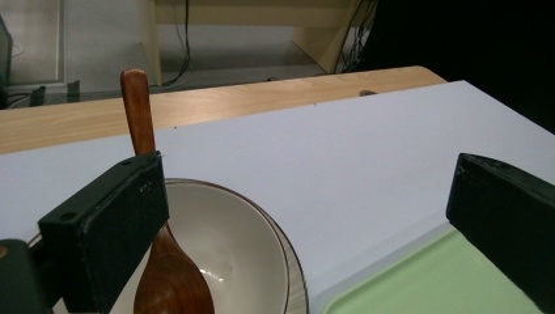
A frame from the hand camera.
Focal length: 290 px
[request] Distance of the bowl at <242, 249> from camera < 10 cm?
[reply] no
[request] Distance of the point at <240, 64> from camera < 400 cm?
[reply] yes
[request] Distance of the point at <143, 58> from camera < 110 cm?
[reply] no
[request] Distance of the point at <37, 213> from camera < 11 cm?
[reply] no
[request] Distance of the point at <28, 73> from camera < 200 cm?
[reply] yes
